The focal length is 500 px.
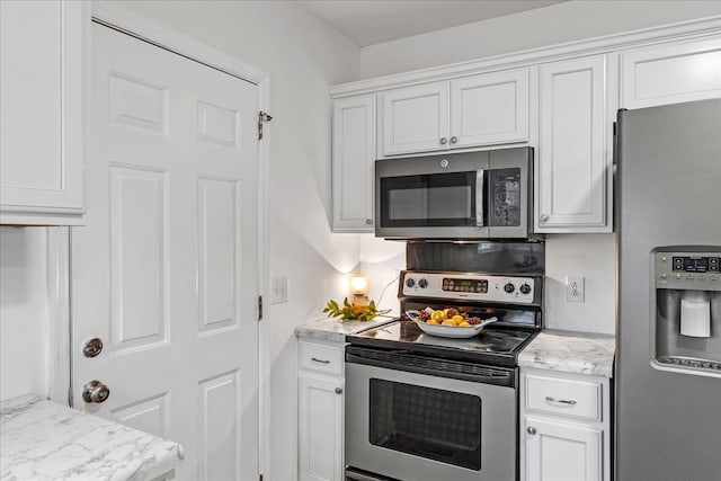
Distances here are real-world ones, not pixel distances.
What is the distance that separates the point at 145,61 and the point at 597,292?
2.22 m

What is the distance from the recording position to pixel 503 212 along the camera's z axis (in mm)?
2248

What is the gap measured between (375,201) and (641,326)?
1383 mm

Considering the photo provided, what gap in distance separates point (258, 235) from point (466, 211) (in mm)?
974

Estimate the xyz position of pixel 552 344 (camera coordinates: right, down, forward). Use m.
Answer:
(0.84, 0.45, 2.16)

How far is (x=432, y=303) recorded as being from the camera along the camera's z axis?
2.76 metres

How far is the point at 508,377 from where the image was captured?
77.9 inches

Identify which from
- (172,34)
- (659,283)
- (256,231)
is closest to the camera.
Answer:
(659,283)

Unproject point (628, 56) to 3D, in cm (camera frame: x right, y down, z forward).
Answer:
(111, -76, 206)

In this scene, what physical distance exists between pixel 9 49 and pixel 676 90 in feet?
7.29

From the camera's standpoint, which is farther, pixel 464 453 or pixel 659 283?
pixel 464 453

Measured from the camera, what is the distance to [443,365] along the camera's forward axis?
6.95 ft

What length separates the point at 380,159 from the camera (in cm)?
266

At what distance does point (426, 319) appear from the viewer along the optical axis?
248cm

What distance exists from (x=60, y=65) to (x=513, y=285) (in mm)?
2102

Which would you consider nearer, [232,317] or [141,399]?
[141,399]

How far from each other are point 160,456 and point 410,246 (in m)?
1.97

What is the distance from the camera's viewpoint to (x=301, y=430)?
2525 mm

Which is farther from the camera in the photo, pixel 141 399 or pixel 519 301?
pixel 519 301

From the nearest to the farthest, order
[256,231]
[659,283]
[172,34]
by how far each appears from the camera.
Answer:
[659,283] < [172,34] < [256,231]

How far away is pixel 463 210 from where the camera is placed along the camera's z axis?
2.33 metres

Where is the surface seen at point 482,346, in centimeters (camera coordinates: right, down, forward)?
(52, 45, 213)

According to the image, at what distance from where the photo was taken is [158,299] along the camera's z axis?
1.83 m
